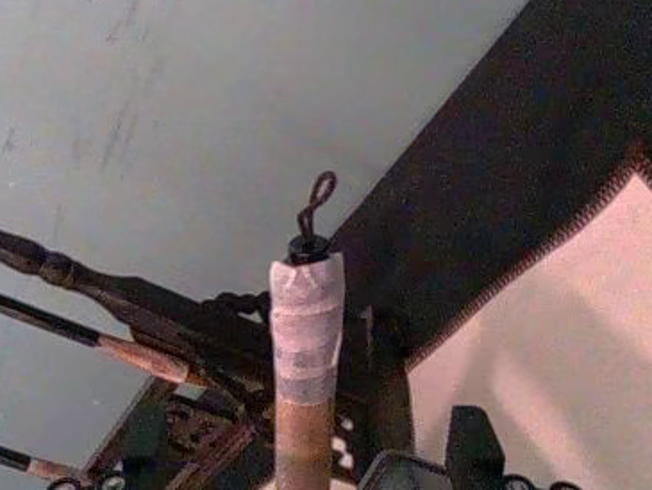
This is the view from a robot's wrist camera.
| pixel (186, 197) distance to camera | 18.5 in |
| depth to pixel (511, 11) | 14.6 in |
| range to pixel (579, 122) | 11.3 in |
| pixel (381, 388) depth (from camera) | 12.3 in |
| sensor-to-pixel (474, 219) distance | 13.0 in |
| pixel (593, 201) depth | 10.1 in |
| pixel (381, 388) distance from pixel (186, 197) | 8.6 in |
